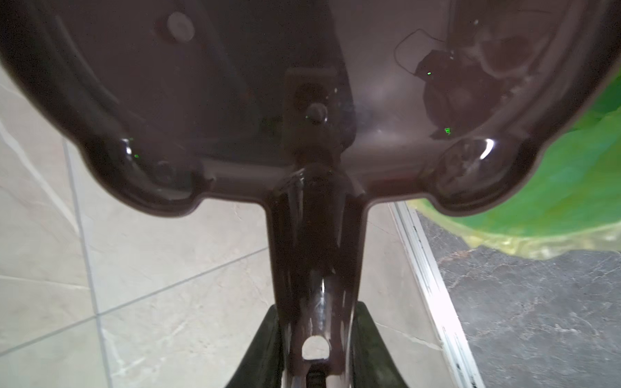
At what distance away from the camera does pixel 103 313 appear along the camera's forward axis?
0.803 ft

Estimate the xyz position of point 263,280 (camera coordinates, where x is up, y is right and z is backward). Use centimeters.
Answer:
(-11.3, -6.5, -33.2)

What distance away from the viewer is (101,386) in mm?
232

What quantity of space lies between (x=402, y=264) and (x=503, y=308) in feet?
0.571

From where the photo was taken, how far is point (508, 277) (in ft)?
1.034

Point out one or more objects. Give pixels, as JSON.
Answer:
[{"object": "dustpan", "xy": [201, 95]}]

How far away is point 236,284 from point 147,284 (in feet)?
0.316

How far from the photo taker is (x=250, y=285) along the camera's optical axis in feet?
1.055

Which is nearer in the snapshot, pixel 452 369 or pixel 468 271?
pixel 468 271

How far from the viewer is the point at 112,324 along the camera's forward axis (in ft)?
0.807

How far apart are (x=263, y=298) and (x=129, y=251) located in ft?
0.544

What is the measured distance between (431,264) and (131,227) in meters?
0.442

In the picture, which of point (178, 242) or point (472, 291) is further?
point (472, 291)

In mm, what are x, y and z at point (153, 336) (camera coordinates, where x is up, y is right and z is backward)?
(-142, -168, -260)

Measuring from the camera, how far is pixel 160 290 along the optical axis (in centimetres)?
27.2

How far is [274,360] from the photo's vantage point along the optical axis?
61 millimetres

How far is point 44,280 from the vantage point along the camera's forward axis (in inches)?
9.08

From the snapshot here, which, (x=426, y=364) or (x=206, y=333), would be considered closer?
(x=206, y=333)
